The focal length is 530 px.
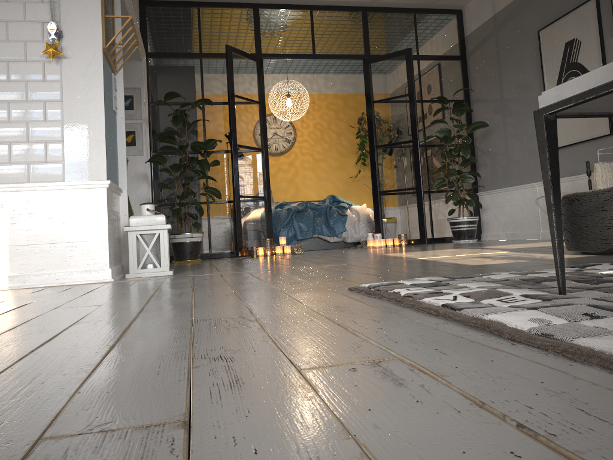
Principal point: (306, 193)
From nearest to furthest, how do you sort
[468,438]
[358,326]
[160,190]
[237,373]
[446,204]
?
1. [468,438]
2. [237,373]
3. [358,326]
4. [160,190]
5. [446,204]

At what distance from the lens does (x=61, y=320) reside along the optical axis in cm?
153

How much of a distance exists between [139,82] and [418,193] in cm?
338

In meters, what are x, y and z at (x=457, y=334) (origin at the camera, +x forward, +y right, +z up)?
(0.98, 0.28, -0.26)

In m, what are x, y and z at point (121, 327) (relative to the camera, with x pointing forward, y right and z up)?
(1.31, -0.46, -0.33)

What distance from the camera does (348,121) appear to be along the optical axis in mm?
9261

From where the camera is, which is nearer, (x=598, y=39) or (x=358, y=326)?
(x=358, y=326)

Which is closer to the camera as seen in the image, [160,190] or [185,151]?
[160,190]

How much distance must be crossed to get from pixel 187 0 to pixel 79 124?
354 cm

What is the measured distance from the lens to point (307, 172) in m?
9.03

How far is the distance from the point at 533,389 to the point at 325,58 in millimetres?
6130

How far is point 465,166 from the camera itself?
21.1 ft

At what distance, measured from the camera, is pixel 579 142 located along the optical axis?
192 inches

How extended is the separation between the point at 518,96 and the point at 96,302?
516 cm

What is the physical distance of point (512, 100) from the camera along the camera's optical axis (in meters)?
5.92

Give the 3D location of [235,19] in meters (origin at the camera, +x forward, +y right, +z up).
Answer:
(6.28, -0.84, 2.06)

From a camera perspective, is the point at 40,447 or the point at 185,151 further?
the point at 185,151

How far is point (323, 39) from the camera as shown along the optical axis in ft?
21.3

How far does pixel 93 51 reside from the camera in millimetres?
3186

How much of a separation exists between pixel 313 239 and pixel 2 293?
4.31 meters

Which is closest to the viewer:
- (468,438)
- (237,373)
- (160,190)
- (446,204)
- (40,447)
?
(468,438)

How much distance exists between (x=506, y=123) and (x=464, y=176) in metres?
0.79

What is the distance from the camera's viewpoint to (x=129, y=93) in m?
5.79
